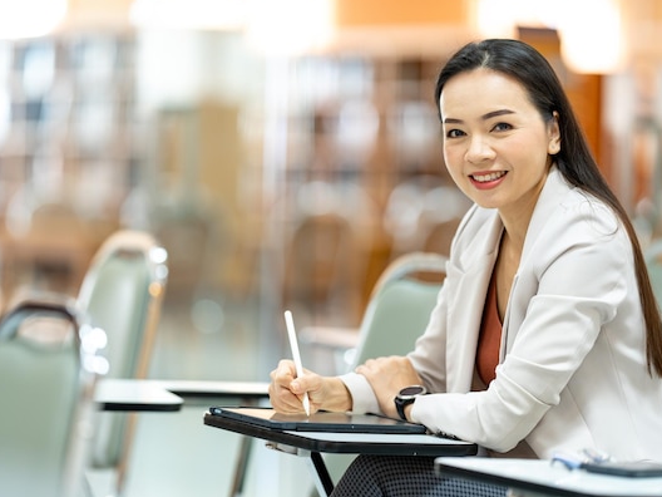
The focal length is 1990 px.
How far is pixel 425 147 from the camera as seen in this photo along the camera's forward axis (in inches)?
634

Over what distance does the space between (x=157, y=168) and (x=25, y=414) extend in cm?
722

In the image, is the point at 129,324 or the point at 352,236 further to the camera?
the point at 352,236

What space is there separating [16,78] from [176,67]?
135cm

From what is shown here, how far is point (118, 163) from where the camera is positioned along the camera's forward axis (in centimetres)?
1040

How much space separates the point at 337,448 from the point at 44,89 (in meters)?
8.25

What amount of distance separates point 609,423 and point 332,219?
36.4ft

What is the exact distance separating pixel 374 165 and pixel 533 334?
1317 cm

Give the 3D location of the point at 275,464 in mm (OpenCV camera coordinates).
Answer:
(-163, 630, 5798)

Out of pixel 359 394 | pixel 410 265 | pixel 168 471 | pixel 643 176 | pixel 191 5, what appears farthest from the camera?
pixel 643 176

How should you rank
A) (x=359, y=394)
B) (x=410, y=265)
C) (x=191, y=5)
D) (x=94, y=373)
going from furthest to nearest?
1. (x=191, y=5)
2. (x=410, y=265)
3. (x=359, y=394)
4. (x=94, y=373)

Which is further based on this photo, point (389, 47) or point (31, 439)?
point (389, 47)

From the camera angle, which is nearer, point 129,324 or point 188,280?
point 129,324

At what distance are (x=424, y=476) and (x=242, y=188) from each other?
750 centimetres

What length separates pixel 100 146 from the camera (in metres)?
10.6

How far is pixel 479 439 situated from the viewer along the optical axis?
10.2ft

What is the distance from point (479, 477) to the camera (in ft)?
8.31

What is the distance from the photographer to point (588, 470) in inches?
103

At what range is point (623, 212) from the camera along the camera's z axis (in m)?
3.30

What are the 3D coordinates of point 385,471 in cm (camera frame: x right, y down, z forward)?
(9, 35, 315)

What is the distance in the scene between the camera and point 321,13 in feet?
48.5

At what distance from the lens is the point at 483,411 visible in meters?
3.09

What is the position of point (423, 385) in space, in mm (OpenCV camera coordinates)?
(173, 258, 3737)
